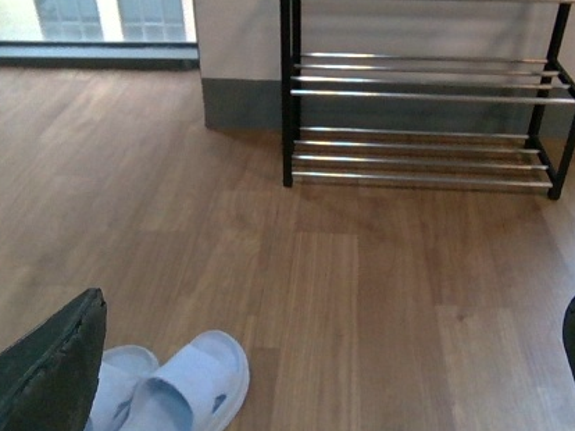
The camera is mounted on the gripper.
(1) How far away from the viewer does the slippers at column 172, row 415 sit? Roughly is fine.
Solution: Approximately 0.63 metres.
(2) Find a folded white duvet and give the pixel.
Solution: I can't answer that: there isn't a folded white duvet in the photo.
